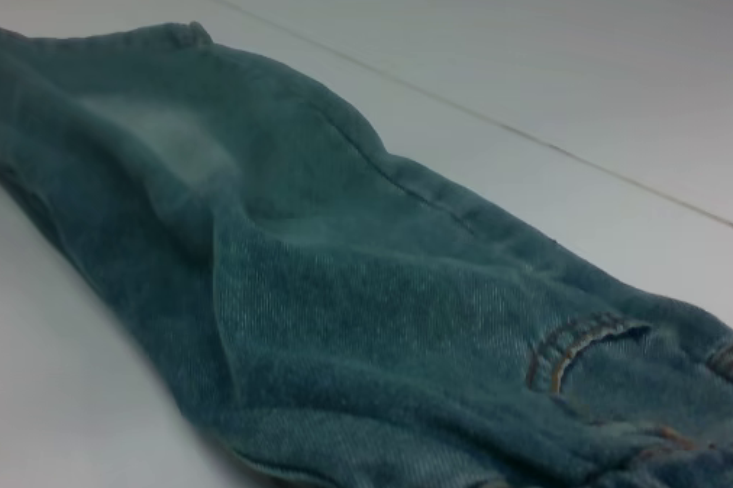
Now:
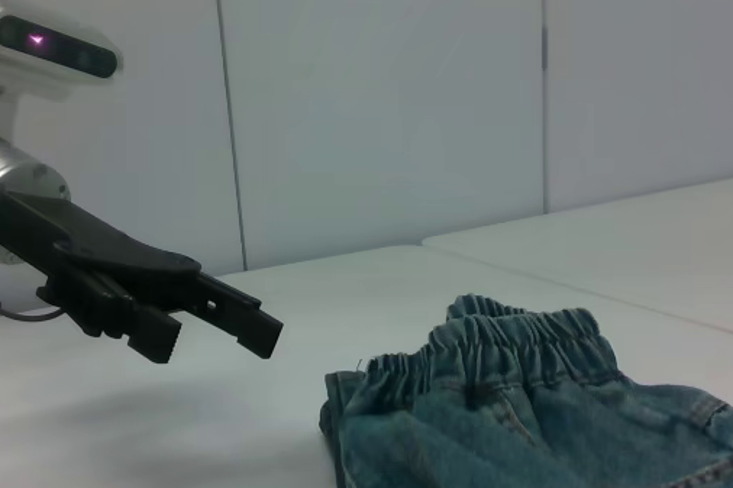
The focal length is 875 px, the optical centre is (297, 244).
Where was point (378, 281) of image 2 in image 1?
out of view
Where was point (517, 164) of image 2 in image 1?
out of view
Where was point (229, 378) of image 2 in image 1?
out of view
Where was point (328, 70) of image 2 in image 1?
out of view
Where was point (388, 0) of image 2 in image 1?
out of view
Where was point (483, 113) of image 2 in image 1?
out of view
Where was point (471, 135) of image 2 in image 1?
out of view
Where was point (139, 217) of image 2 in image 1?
out of view
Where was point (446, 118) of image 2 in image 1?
out of view
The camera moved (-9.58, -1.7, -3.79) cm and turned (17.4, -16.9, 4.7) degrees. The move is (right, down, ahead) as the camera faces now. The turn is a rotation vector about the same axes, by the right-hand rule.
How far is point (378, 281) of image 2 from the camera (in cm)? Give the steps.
Same point in image 1: out of view, so can't triangulate
Depth by eye ~ 84.4 cm
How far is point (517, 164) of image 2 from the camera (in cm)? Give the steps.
Same point in image 1: out of view, so can't triangulate
Depth by eye ~ 105.4 cm
